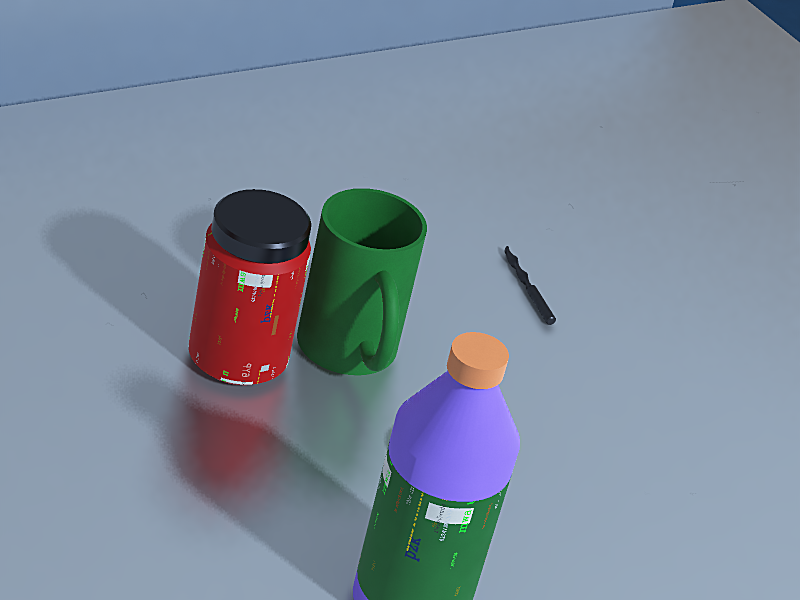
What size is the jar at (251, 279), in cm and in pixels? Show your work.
True size ~ 12.4 cm
Endpoints: (234, 384), (267, 190)
Size in the image = sqrt((267 - 234)**2 + (384 - 190)**2) = 197 px
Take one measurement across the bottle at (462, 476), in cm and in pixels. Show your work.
True size ~ 6.6 cm
Endpoints: (385, 457), (506, 488)
Size in the image = sqrt((506 - 385)**2 + (488 - 457)**2) = 125 px
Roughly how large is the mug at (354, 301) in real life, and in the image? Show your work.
True size ~ 12.0 cm
Endpoints: (337, 372), (381, 191)
Size in the image = sqrt((381 - 337)**2 + (372 - 191)**2) = 186 px
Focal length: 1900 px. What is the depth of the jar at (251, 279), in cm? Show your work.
Depth = focal length * true size / size in the image = 1900 * 12.4 / 197 = 119.6 cm
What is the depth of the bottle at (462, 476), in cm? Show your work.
Depth = focal length * true size / size in the image = 1900 * 6.6 / 125 = 100.3 cm
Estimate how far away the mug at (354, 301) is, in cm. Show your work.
Depth = focal length * true size / size in the image = 1900 * 12.0 / 186 = 122.6 cm
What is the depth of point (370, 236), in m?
1.24
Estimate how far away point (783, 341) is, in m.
1.35
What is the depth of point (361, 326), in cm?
120.7
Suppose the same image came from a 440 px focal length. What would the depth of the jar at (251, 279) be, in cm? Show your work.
Depth = focal length * true size / size in the image = 440 * 12.4 / 197 = 27.7 cm
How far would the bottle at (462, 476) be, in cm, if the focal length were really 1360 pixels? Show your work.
Depth = focal length * true size / size in the image = 1360 * 6.6 / 125 = 71.8 cm
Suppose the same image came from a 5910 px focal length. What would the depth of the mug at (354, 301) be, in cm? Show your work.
Depth = focal length * true size / size in the image = 5910 * 12.0 / 186 = 381.3 cm
